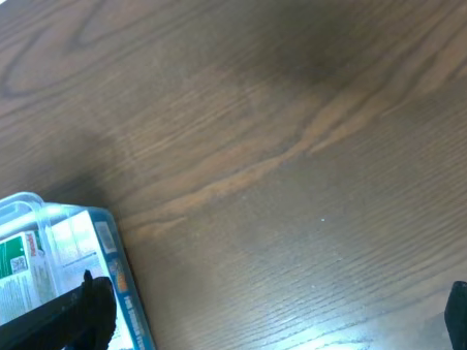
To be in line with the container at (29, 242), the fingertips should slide 9.3 inches left.
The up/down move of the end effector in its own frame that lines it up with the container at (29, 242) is 4.2 inches down.
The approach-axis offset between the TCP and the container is 7.4 inches.
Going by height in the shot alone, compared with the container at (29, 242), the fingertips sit lower.
